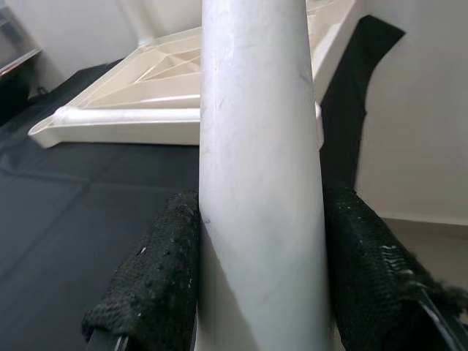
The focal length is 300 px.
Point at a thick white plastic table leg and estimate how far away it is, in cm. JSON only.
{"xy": [264, 292], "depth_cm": 6.9}
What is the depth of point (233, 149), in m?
0.08
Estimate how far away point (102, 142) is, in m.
0.46
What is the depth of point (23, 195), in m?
0.42
